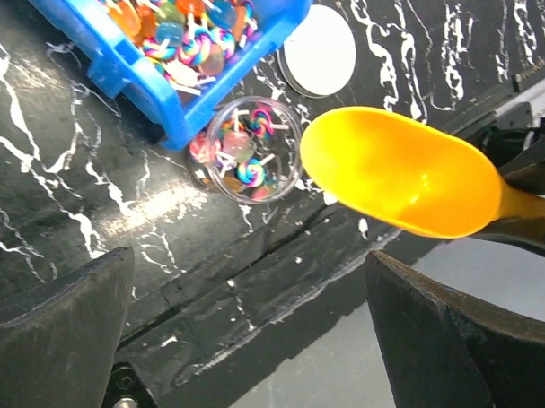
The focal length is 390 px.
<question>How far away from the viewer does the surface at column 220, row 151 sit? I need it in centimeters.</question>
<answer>I'd say 32.4 cm.</answer>
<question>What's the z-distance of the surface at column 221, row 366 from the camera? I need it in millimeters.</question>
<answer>372 mm from the camera.</answer>
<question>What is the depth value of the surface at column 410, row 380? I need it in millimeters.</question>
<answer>Its depth is about 106 mm.</answer>
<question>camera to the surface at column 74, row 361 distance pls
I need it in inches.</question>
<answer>It's about 3.8 in away.</answer>
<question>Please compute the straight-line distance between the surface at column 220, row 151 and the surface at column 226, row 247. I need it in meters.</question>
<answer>Looks like 0.093 m.</answer>
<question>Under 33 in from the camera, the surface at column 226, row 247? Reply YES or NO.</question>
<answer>YES</answer>
